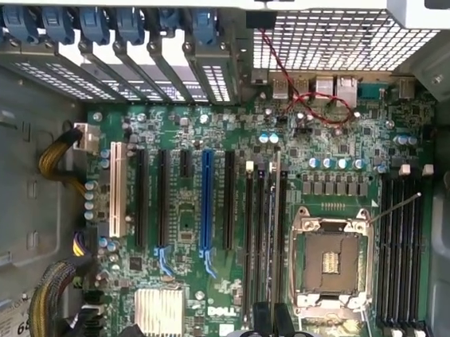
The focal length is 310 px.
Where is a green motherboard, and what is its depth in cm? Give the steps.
Pixel: (181, 292)
Opposite edges: (92, 212), (429, 223)
Apparent span = √((429 − 92)² + (223 − 212)²) = 337 px
True span ≈ 31.5 cm
Distance from the camera = focal length × true span ÷ apparent span = 310 × 31.5 ÷ 337 = 29.0 cm
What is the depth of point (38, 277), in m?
0.24
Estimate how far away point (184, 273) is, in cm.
29.6
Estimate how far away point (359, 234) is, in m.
0.29
